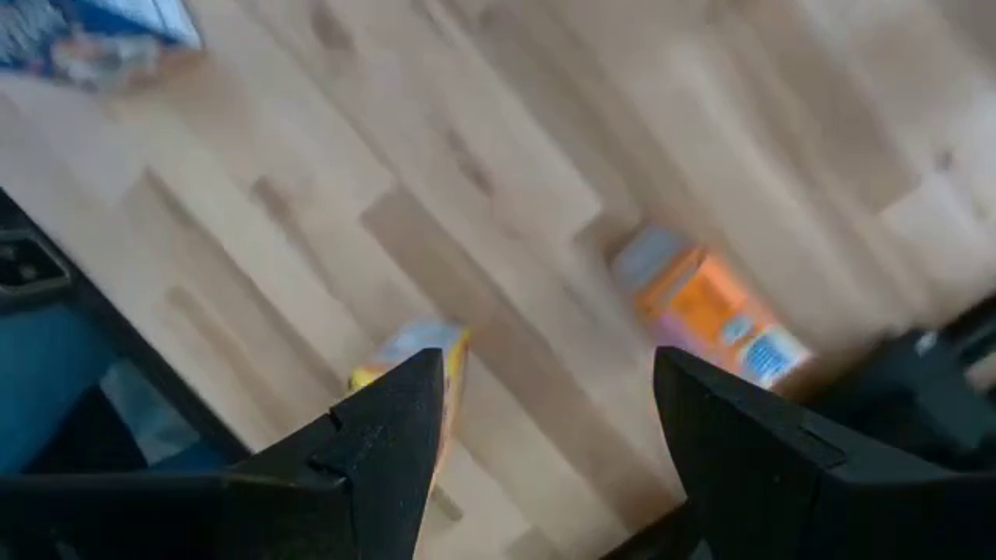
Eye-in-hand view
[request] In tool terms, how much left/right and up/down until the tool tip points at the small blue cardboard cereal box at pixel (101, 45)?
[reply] 23.6 centimeters to the left, 8.0 centimeters up
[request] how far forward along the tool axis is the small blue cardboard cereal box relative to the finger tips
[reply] 20.9 centimeters
